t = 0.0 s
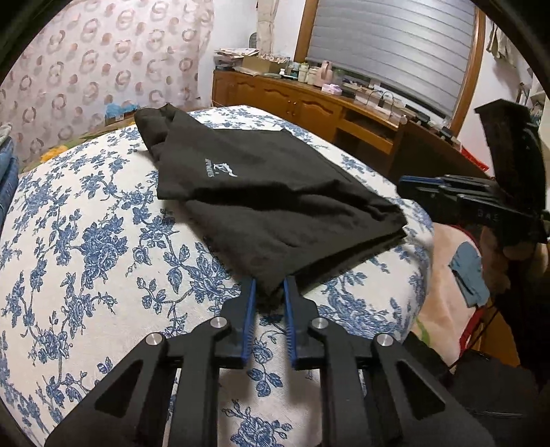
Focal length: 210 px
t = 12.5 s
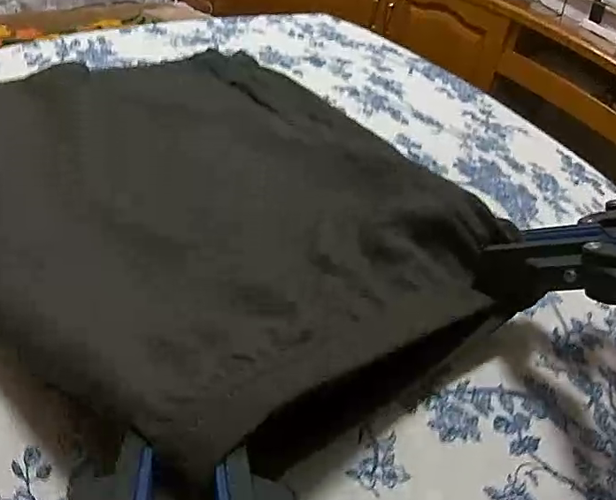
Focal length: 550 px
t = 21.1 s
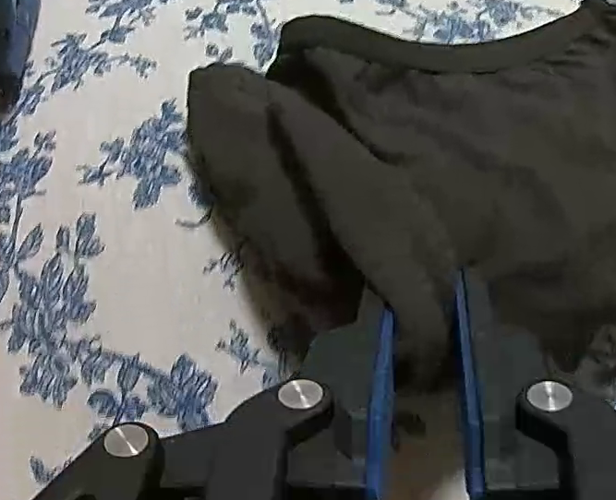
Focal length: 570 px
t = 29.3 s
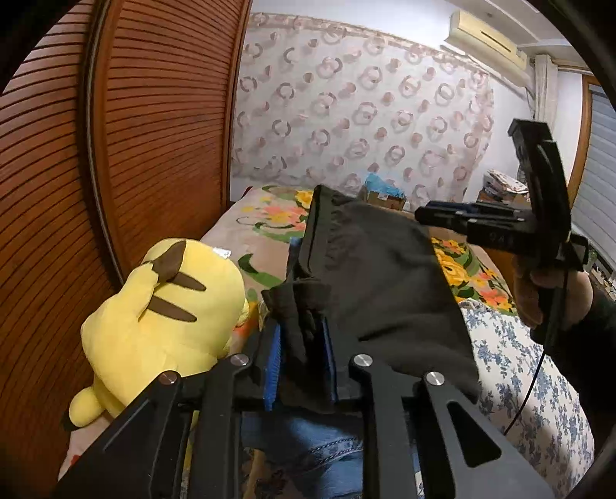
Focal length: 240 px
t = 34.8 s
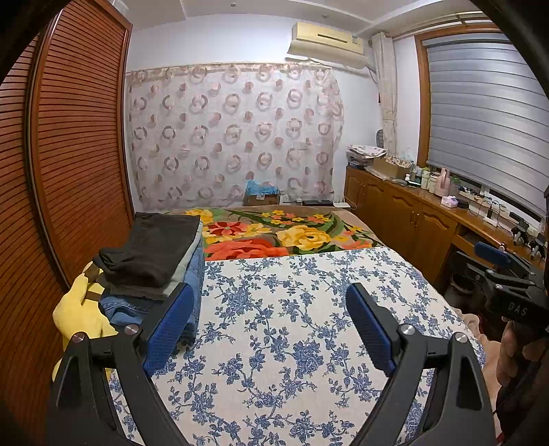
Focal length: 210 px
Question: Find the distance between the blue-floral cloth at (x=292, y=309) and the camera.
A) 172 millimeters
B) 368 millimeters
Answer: B)

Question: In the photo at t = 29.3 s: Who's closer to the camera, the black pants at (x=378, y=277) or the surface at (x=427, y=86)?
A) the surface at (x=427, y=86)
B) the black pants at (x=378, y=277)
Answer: B)

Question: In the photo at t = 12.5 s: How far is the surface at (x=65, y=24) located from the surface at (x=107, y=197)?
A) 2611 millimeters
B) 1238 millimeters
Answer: B)

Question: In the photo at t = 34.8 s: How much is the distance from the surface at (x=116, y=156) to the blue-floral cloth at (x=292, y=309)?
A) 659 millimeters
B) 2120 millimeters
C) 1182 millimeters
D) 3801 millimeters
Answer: C)

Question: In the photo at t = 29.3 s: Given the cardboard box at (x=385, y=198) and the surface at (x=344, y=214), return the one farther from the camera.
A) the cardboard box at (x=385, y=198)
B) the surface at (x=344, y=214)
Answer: A)

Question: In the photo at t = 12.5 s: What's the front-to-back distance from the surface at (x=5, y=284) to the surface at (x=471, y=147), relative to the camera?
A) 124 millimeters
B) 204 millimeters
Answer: B)

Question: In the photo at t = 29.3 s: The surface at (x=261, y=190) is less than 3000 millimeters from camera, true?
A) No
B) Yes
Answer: B)

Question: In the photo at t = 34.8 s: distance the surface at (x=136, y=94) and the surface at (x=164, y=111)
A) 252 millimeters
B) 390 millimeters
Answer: B)

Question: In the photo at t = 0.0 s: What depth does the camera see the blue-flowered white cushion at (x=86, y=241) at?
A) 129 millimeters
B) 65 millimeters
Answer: A)

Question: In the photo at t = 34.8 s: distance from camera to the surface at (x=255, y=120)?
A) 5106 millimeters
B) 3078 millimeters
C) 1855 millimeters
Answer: C)

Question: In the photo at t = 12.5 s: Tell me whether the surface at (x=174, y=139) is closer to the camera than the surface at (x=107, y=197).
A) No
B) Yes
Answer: A)

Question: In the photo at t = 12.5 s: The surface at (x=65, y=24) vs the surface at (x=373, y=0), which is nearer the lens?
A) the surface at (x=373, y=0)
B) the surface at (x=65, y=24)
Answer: B)

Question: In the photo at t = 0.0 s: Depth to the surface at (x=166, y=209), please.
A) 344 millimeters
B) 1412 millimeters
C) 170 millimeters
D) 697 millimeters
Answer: C)

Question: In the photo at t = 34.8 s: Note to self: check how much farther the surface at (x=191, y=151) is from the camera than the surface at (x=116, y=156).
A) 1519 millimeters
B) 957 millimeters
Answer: B)

